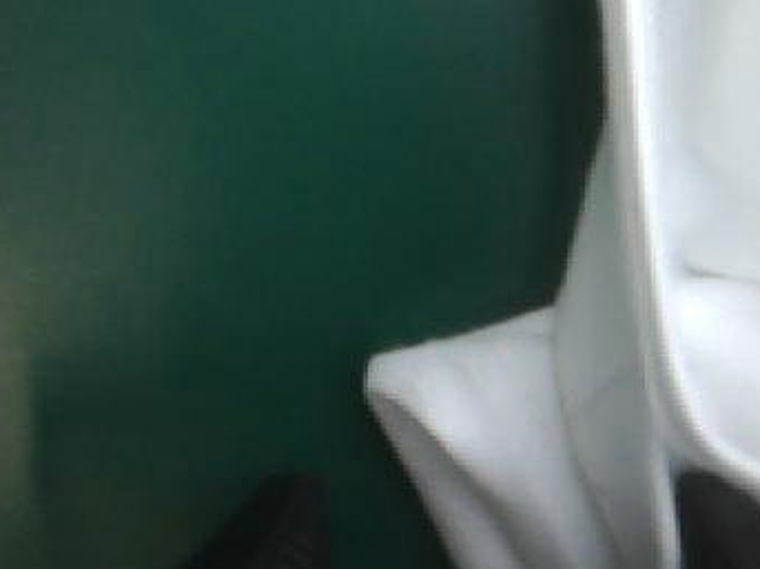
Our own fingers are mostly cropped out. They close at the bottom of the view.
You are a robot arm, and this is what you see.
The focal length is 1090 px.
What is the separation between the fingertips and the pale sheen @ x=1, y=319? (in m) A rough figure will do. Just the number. 0.06
